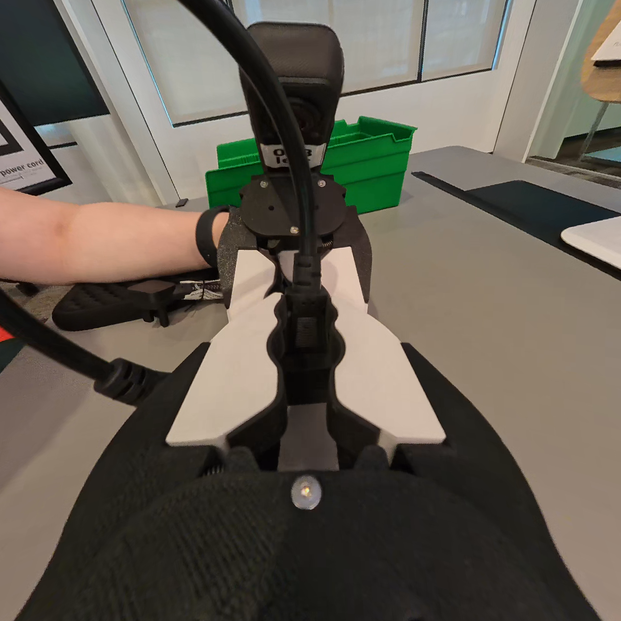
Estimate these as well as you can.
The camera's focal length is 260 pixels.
Find the distance between the spot at 224,114 and the camera.
229cm
Find out if the spot at 288,408 is farther than 11cm from the camera
Yes
Is the spot at 38,250 nearer to the point the photo was taken from than the spot at 439,24?
Yes
